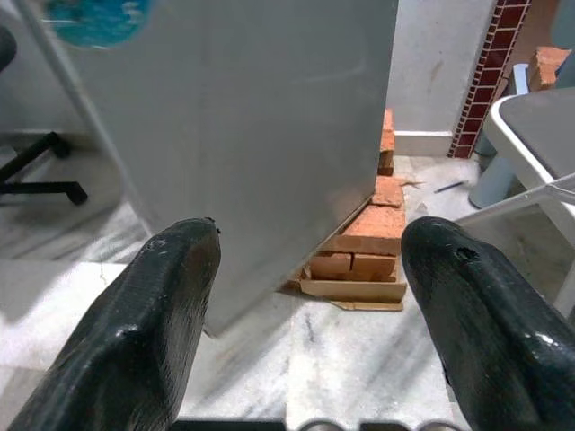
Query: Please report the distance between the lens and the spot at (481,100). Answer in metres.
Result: Maybe 1.006 m.
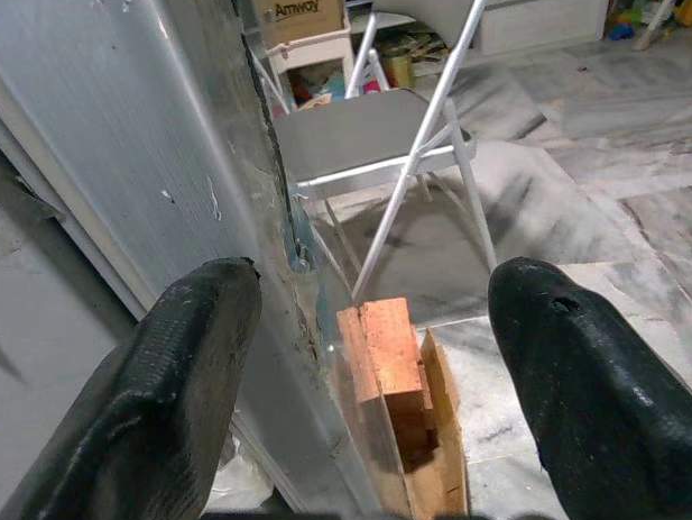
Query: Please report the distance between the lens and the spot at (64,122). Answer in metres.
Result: Maybe 0.085 m.
